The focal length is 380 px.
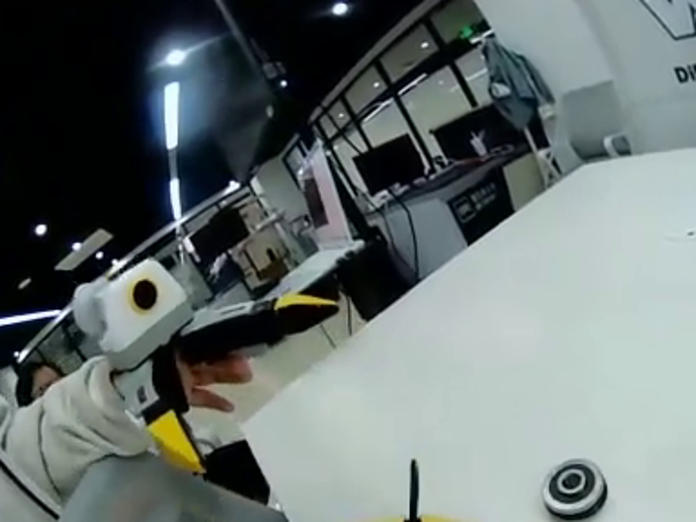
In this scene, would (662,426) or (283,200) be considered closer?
(662,426)

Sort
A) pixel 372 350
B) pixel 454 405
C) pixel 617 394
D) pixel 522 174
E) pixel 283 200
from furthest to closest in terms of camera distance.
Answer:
1. pixel 283 200
2. pixel 522 174
3. pixel 372 350
4. pixel 454 405
5. pixel 617 394

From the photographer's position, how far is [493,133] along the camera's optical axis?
8.114 ft

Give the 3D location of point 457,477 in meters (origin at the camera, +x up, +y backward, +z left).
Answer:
(-0.171, -0.261, -0.085)

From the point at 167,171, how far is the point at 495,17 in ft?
12.629

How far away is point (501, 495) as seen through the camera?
0.717 feet

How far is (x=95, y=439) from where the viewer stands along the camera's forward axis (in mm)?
251

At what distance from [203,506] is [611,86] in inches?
102.07

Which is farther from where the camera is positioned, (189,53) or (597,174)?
(189,53)

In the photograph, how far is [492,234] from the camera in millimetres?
812

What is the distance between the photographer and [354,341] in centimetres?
66.7

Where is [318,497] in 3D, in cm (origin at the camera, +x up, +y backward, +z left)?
(-22.9, -32.5, 3.6)

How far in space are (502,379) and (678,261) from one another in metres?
0.273

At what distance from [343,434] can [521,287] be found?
1.045 ft

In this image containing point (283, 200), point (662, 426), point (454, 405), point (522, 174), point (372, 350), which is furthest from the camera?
point (283, 200)

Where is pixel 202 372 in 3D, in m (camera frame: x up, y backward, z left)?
(-0.091, -0.307, 0.129)

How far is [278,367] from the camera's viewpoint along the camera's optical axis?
3.071m

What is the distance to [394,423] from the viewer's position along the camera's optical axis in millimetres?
378

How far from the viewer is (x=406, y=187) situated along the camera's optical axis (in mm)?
2900

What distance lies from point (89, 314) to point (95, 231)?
509.0 cm

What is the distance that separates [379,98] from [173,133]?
8.155ft

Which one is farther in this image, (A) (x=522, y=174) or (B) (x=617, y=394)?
(A) (x=522, y=174)

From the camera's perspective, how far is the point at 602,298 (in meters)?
0.369
